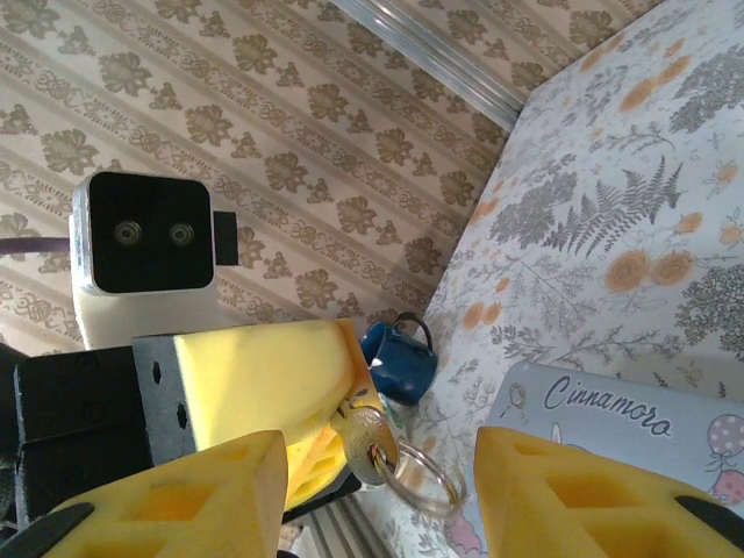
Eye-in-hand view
(1) Camera distance of the key near [363, 429]? A rough figure will do.
Solution: 10cm.
